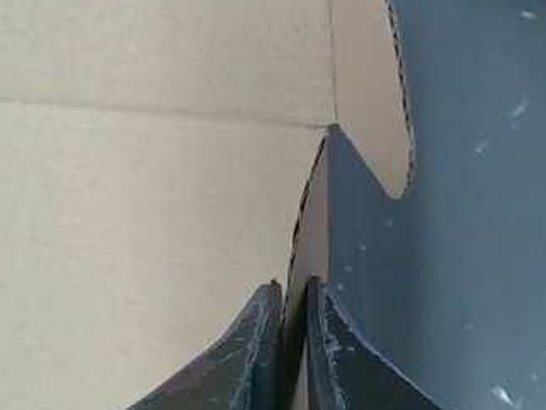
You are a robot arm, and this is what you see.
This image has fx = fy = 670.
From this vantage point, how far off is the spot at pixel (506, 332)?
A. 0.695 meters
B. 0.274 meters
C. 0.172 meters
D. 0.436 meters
B
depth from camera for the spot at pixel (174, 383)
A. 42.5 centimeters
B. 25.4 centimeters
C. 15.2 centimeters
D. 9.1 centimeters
D
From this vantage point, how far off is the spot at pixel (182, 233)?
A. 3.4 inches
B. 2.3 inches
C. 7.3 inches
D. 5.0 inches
C
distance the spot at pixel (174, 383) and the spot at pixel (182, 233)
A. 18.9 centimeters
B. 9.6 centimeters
B
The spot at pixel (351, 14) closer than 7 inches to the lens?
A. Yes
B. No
A
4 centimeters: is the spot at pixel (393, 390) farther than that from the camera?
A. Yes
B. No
A
